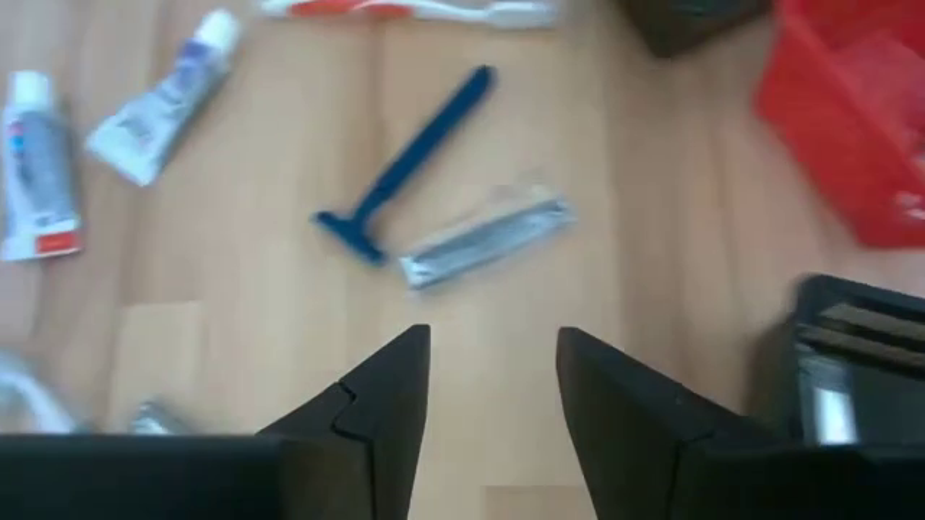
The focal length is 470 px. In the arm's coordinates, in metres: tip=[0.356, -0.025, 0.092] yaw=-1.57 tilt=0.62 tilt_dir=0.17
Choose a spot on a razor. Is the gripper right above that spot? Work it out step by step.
Razor: at (412, 159)
Spot straight below the gripper: (512, 363)
Gap right in the picture: about -0.043 m
Gap up in the picture: about 0.092 m
Picture right, in the arm's axes = (cos(yaw), sin(yaw)) = (cos(-1.57), sin(-1.57)) = (0.001, -1.000)
Picture up, in the arm's axes = (-sin(yaw), cos(yaw)) = (1.000, 0.001)
Move = gap right * picture right + gap up * picture up = -0.043 * (0.001, -1.000) + 0.092 * (1.000, 0.001) = (0.092, 0.043) m
Target = tip + move = (0.356, -0.025) + (0.092, 0.043) = (0.448, 0.018) m
Length of the move = sqrt(0.092^2 + 0.043^2) = 0.102 m
Lined up (within 0.02 m)? 0.102 >= 0.02, so no
